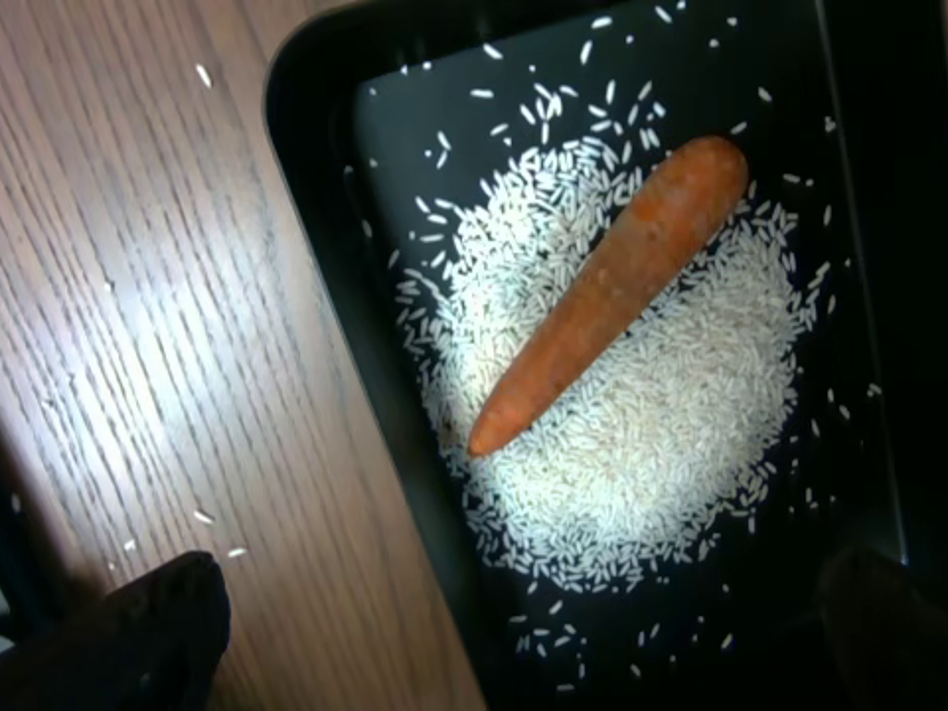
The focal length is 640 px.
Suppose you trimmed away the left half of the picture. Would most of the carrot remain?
yes
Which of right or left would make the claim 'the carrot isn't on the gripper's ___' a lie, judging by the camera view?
right
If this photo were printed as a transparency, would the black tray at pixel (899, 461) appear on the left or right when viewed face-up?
right
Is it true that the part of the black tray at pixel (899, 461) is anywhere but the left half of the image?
yes
